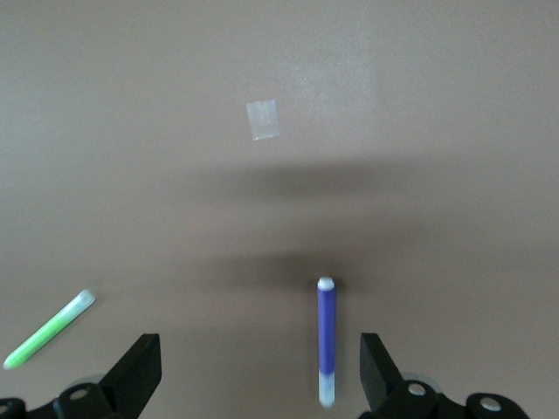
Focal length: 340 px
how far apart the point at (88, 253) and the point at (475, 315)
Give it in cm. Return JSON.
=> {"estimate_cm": 37.3}
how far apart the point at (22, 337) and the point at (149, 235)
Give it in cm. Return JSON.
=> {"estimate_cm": 20.2}
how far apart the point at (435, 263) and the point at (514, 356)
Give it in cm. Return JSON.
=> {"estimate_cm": 12.2}
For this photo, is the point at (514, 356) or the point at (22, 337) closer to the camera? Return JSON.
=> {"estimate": "point at (514, 356)"}
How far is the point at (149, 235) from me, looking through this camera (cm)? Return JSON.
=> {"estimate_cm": 32.0}
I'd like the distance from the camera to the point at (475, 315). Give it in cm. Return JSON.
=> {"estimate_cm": 30.7}
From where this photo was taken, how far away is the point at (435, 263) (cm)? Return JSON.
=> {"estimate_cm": 29.9}
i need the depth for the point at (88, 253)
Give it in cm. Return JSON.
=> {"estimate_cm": 33.2}
